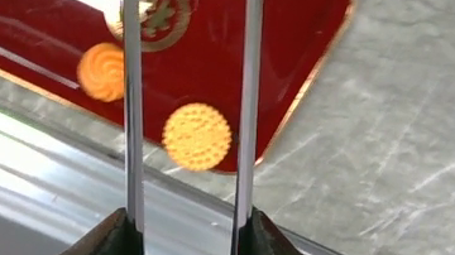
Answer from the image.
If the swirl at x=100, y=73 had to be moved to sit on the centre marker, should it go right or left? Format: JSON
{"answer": "right"}
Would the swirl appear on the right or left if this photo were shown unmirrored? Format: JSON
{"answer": "left"}
